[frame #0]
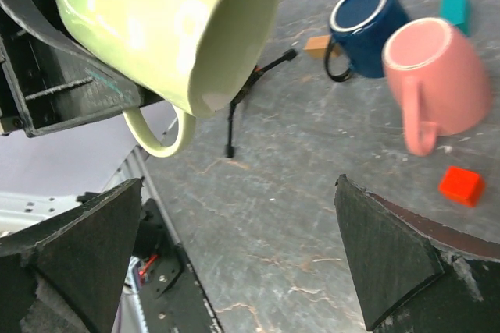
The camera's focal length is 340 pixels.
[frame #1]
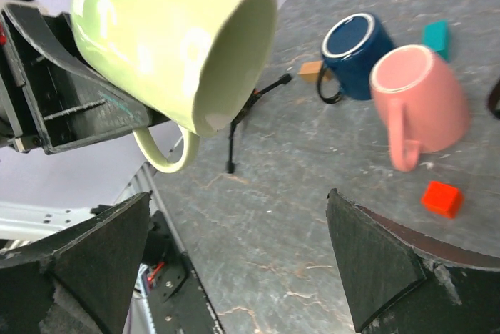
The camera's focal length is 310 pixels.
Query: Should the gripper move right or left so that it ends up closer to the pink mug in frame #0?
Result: right
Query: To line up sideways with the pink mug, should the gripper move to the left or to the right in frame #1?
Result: right
